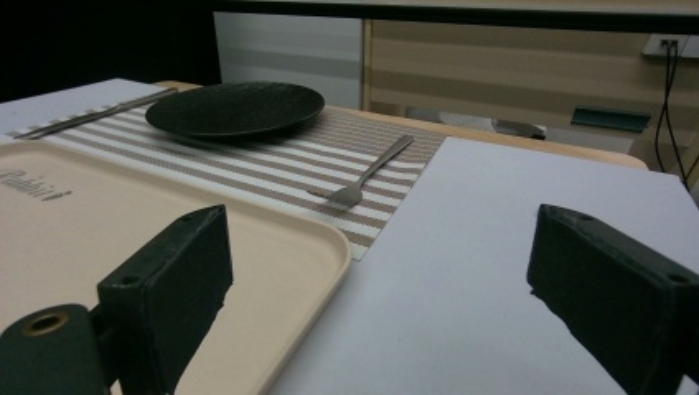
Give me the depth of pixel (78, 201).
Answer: Roughly 28.1 centimetres from the viewpoint.
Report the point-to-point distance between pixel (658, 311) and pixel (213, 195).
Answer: It comes to 26.5 centimetres.
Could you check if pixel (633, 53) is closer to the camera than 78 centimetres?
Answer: No.
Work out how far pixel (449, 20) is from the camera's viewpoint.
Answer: Looks like 101.4 centimetres.
